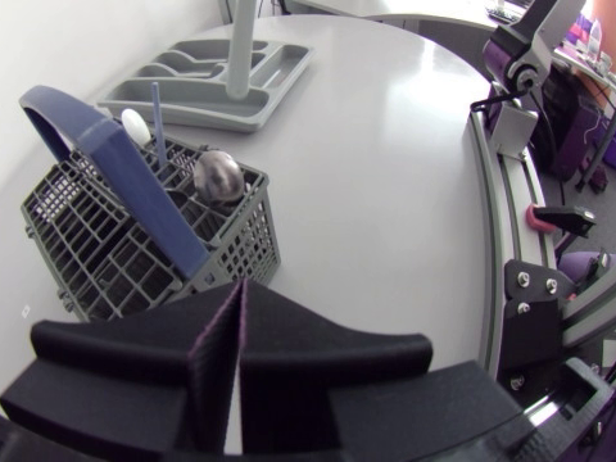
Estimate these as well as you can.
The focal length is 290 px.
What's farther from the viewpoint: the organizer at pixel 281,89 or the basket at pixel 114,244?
The organizer.
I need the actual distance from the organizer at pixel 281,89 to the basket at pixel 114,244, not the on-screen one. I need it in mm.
344 millimetres.
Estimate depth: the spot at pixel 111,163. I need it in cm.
8.7 centimetres.
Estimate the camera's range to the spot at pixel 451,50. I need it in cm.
163.9 centimetres.
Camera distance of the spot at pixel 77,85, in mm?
520 millimetres.
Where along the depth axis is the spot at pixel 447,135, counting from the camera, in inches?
15.1 inches.
